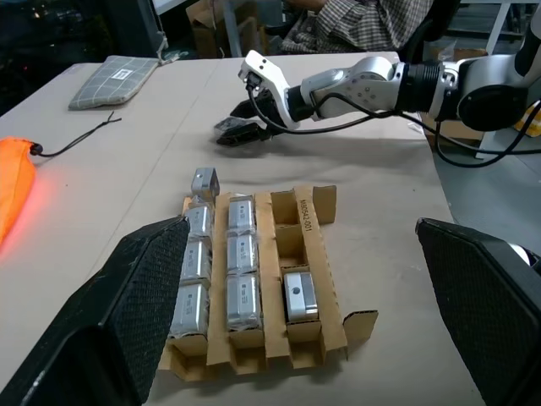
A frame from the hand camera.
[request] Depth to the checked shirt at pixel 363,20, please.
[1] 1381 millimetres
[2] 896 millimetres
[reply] 2
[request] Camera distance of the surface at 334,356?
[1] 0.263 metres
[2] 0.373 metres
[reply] 1
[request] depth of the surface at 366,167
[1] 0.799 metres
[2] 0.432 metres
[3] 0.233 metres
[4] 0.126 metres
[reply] 2
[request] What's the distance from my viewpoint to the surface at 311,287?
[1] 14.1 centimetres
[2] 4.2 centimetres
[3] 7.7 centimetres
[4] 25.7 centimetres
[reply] 4
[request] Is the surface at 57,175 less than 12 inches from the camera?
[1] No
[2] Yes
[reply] 1
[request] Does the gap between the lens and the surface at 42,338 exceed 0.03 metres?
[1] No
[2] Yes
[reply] 2
